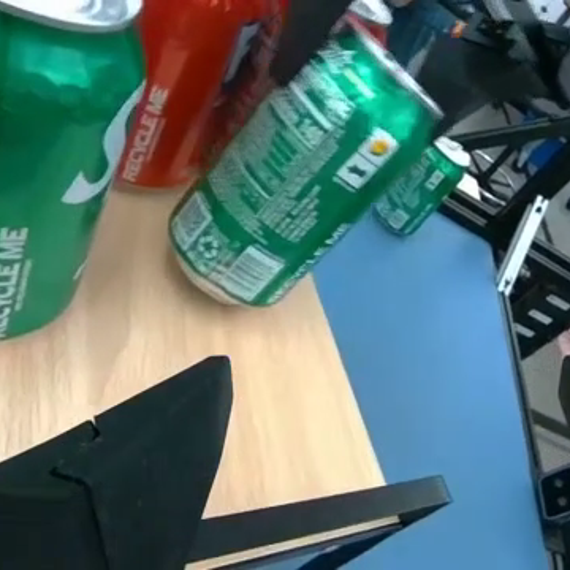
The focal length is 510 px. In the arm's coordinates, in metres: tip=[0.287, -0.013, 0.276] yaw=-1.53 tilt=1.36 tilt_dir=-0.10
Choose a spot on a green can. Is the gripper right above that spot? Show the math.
Green can: at (336, 132)
Going straight down, the gripper lands at: (225, 558)
Offset right in the picture ≈ -0.024 m (measured in the arm's xy plane; from this camera angle, the point appears right of the landing spot)
Offset up in the picture ≈ 0.107 m
Picture right, in the arm's axes = (cos(yaw), sin(yaw)) = (cos(-1.53), sin(-1.53)) = (0.041, -0.999)
Picture up, in the arm's axes = (-sin(yaw), cos(yaw)) = (0.999, 0.041)
Move = offset right × picture right + offset up × picture up = -0.024 × (0.041, -0.999) + 0.107 × (0.999, 0.041) = (0.106, 0.028) m
New position = tip + move = (0.287, -0.013) + (0.106, 0.028) = (0.393, 0.015) m
Distance to move = √(0.106² + 0.028²) = 0.110 m
Lined up (within 0.02 m)? 0.110 ≥ 0.02, so no
